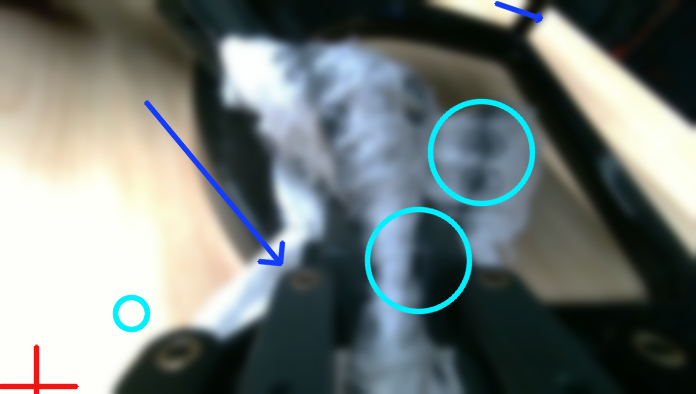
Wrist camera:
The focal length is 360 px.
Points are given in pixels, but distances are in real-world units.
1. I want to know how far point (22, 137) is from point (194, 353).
I'd say 0.11 metres.
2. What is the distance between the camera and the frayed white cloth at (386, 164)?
That's 0.08 metres.
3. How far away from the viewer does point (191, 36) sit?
Roughly 0.11 metres from the viewpoint.
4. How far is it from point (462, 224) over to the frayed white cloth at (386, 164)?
roughly 0.04 metres
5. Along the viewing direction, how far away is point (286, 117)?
The camera is 0.09 metres from point (286, 117).
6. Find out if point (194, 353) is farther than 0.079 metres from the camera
no
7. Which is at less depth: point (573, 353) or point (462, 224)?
The closer one is point (573, 353).
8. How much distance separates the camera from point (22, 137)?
0.12 metres, roughly.
